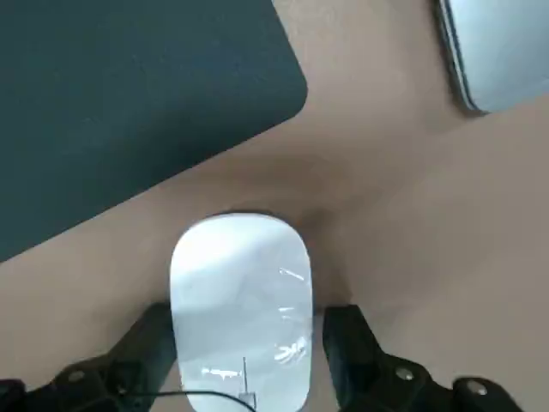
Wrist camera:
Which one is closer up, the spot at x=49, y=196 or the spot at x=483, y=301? The spot at x=49, y=196 is closer to the camera.
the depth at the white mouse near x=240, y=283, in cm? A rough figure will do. Its depth is about 14 centimeters.
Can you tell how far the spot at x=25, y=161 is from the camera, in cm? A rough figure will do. Roughly 13 centimeters from the viewpoint.
